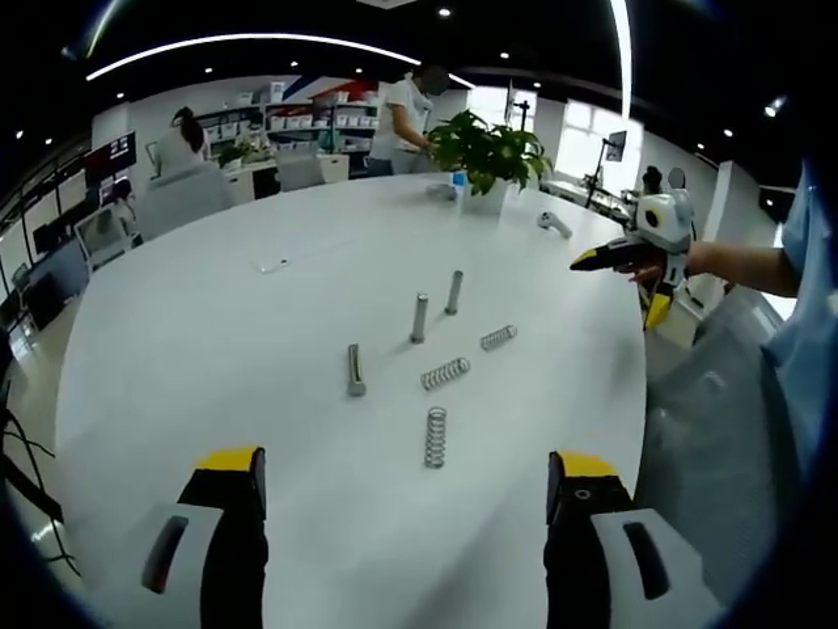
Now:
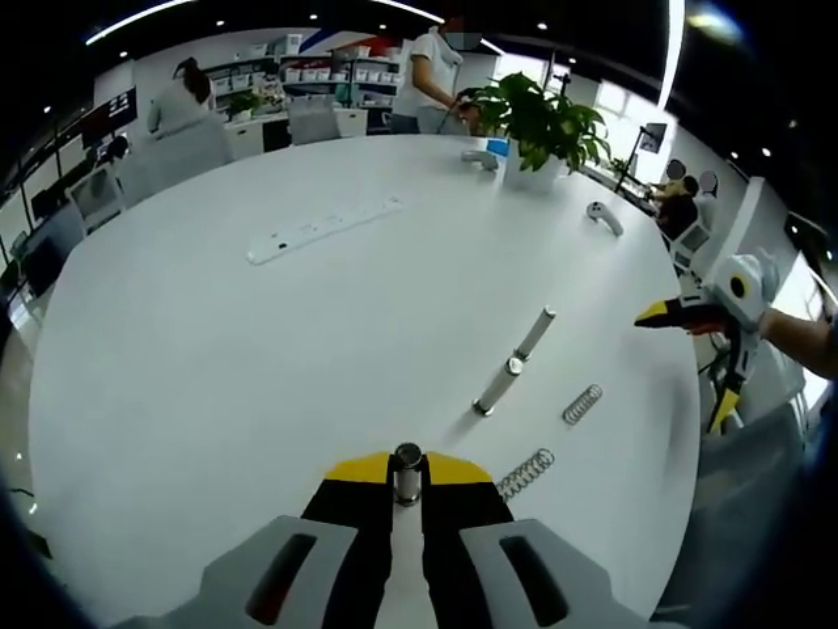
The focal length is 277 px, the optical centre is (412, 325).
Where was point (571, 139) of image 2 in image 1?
[513, 161]
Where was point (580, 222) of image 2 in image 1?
[532, 231]
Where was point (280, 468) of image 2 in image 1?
[280, 373]
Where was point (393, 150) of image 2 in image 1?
[368, 190]
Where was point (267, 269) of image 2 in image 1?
[273, 274]
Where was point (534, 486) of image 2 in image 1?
[457, 385]
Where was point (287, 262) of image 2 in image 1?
[284, 275]
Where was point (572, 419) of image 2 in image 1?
[490, 346]
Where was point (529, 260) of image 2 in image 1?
[469, 258]
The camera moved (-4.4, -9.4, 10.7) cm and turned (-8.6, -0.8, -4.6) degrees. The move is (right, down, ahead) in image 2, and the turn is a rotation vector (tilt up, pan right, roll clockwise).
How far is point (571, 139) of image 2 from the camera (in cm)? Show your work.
In image 1: (513, 161)
Lens distortion: too large to triangulate
Depth ≈ 47.5 cm
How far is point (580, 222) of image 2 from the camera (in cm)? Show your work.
In image 1: (532, 231)
Lens distortion: too large to triangulate
Depth ≈ 56.3 cm
